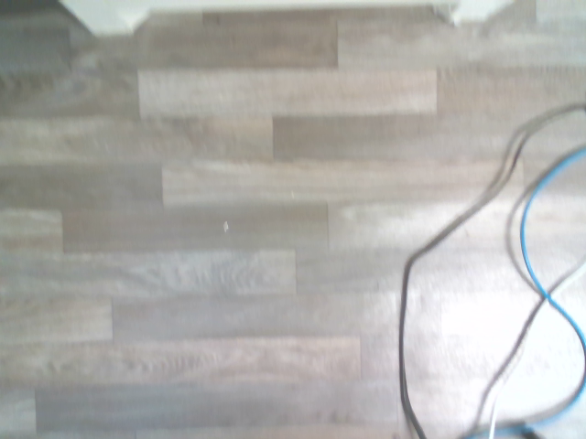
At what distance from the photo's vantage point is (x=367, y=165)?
0.85 m

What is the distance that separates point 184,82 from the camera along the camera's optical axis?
846 millimetres

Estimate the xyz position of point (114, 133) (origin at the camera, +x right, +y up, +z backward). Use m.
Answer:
(-0.273, 0.125, -0.845)

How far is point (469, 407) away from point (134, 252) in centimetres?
56.6

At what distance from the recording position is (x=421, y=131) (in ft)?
2.81

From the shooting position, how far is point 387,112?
0.85 m

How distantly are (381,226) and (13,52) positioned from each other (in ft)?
2.01

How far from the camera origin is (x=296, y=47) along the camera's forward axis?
84.8cm

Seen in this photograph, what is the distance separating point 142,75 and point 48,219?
0.26 meters

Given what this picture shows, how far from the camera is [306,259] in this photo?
85.5 centimetres

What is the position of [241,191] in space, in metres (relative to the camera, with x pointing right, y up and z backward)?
(-0.083, 0.038, -0.851)

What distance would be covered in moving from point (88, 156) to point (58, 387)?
354mm

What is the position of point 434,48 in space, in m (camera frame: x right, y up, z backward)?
(0.212, 0.258, -0.853)

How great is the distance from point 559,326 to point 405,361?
0.24 metres

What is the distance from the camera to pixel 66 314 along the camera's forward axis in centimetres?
85.0

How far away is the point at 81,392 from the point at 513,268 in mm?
688

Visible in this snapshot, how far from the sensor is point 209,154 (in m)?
0.85

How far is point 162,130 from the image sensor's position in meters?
0.85
